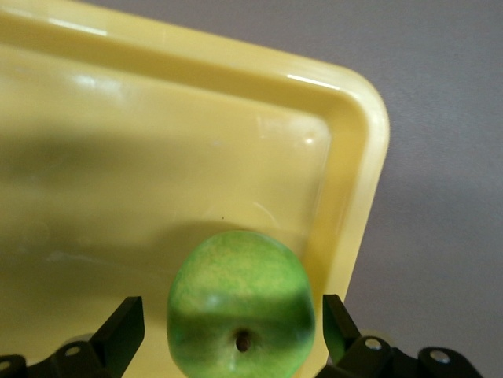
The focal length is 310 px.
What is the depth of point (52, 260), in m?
0.19
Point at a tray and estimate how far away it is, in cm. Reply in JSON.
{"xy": [154, 137], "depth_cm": 18.4}
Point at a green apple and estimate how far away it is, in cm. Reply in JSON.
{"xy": [241, 314], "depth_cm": 13.6}
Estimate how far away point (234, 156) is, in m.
0.19
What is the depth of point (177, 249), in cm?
19.7
